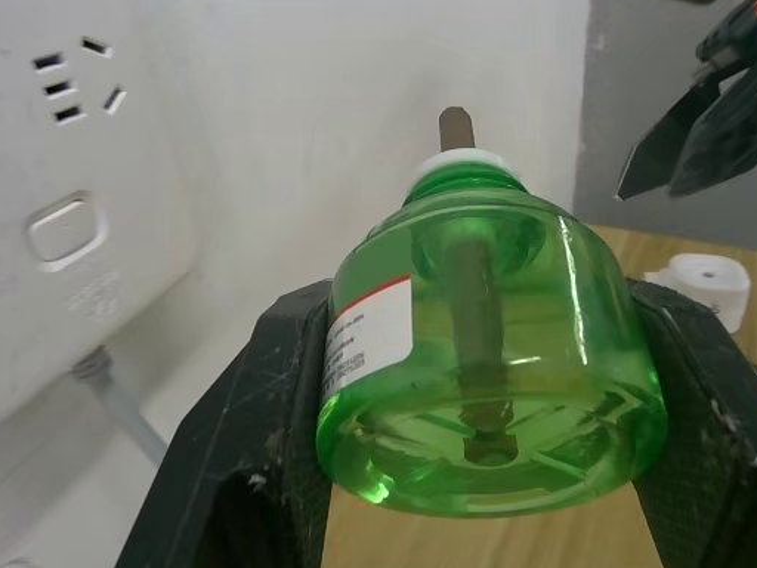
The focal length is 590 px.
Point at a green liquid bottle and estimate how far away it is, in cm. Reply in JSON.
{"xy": [493, 388], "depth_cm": 6.2}
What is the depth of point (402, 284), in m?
0.070
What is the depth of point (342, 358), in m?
0.069
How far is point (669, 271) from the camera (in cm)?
46.7
